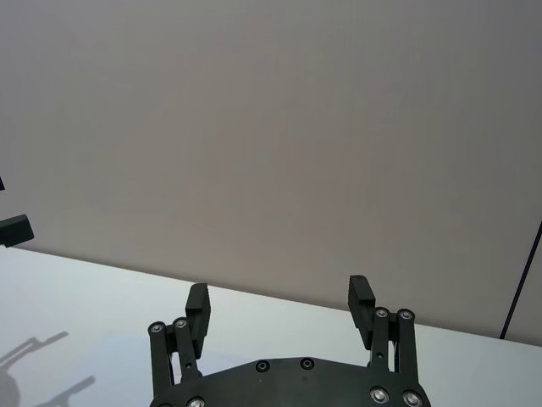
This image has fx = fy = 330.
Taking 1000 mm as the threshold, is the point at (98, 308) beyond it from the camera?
no

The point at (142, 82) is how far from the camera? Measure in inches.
15.6 in

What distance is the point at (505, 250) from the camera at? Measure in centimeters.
36.0 cm

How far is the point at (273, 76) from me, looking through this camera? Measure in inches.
13.7 in

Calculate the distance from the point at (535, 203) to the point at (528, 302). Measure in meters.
0.128 m

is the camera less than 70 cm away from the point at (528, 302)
yes

